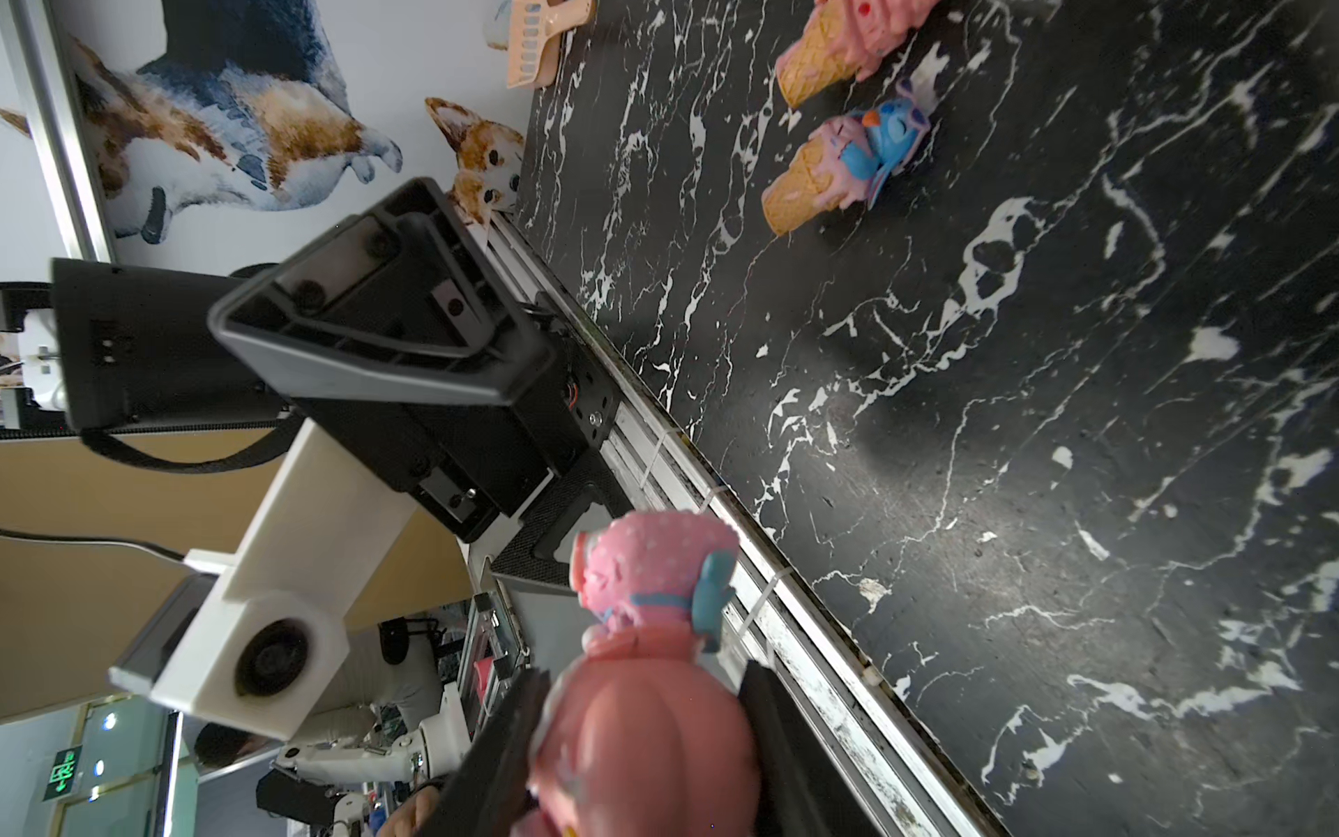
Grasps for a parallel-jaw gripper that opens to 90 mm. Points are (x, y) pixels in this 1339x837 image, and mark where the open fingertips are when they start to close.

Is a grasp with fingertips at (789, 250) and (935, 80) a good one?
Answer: Yes

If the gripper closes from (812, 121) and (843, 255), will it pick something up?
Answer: Yes

